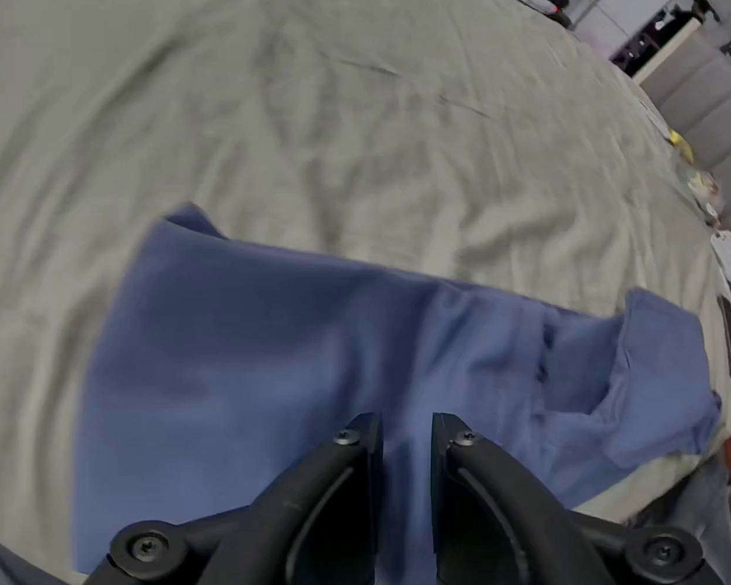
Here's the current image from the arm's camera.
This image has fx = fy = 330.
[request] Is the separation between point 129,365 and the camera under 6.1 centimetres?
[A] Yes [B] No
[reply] B
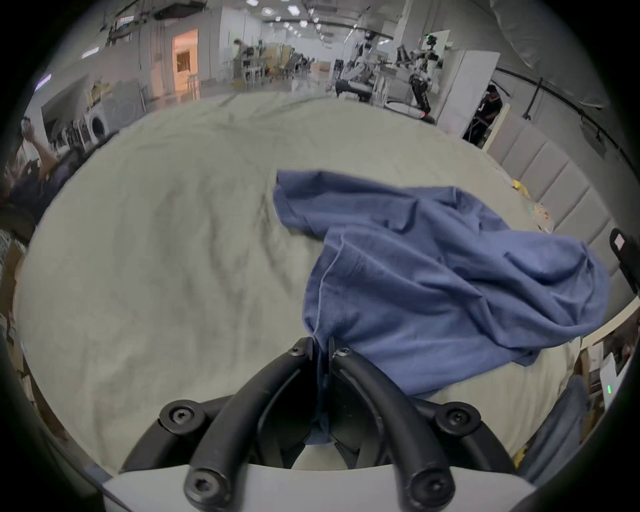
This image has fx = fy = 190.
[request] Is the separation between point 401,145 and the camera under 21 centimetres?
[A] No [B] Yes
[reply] A
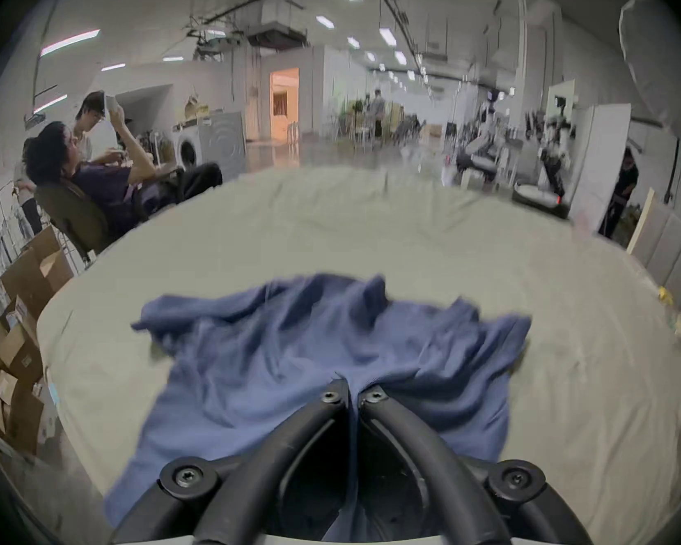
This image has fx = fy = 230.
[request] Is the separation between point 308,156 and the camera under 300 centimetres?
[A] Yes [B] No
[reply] B
